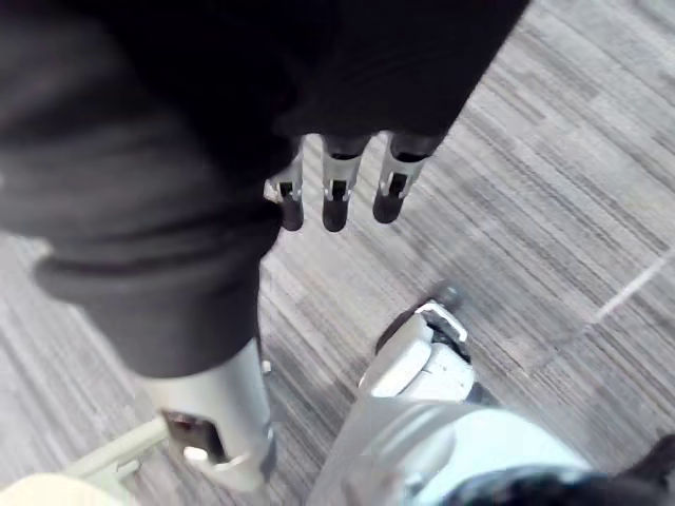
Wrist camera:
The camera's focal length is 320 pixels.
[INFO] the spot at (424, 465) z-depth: 0.16 meters
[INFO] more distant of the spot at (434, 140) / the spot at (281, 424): the spot at (281, 424)
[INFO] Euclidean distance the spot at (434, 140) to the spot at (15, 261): 1.17 meters
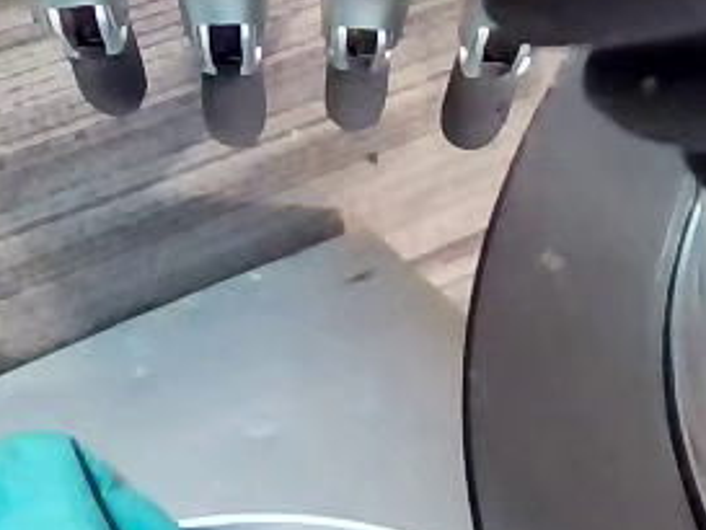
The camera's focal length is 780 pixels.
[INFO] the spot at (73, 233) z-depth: 0.52 meters
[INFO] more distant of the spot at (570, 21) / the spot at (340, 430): the spot at (340, 430)
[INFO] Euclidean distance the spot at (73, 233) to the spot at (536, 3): 0.50 meters
